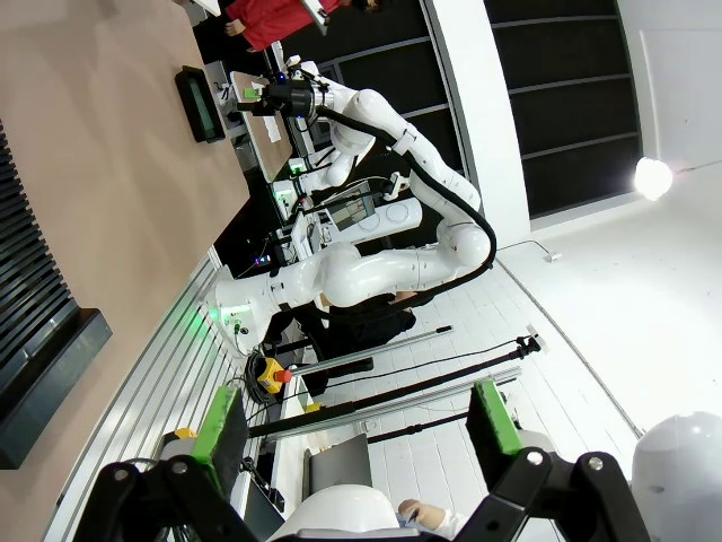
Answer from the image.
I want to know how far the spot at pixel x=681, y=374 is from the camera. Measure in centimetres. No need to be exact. 254 centimetres
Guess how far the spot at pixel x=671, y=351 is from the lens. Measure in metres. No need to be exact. 2.77 metres
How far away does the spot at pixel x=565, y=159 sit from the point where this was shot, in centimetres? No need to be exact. 495 centimetres
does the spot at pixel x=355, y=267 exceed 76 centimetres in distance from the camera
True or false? True
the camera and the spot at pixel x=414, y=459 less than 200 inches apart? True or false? True
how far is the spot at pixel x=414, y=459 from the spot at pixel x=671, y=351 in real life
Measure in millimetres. 2410 millimetres
